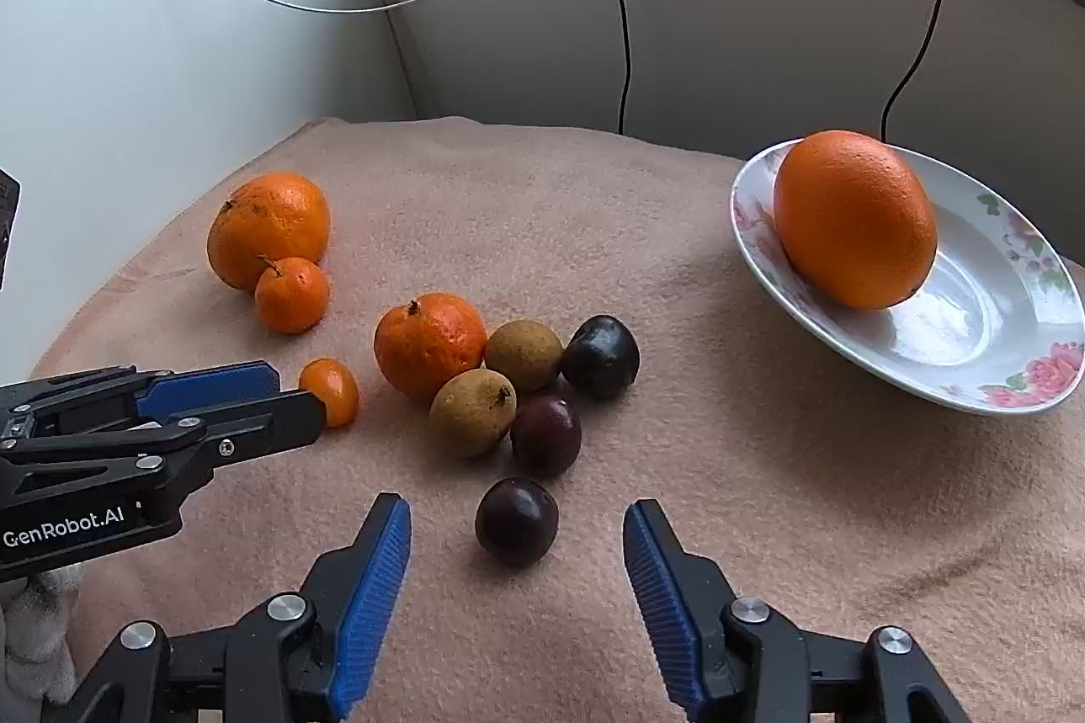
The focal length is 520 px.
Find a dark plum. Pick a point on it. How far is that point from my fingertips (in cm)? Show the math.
Where the fingertips would meet: at (515, 520), depth ≈ 12.9 cm
Dark plum: at (515, 516), depth ≈ 13.6 cm
Forward = object depth − fingertip depth = 13.6 − 12.9 = 0.7 cm
Right of the fingertips ≈ 0.0 cm
Down from the fingertips ≈ 0.1 cm
Total distance = √(forward² + right² + down²) = √(0.7² + 0.0² + 0.1²) = 0.7 cm
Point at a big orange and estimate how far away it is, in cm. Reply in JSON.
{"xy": [856, 227], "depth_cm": 14.3}
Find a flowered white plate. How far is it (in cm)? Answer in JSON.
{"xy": [950, 345], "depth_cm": 15.5}
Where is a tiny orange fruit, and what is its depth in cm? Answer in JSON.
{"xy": [290, 292], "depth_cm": 22.1}
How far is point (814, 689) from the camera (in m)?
0.06
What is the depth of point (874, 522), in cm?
12.8
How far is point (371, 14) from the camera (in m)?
0.44
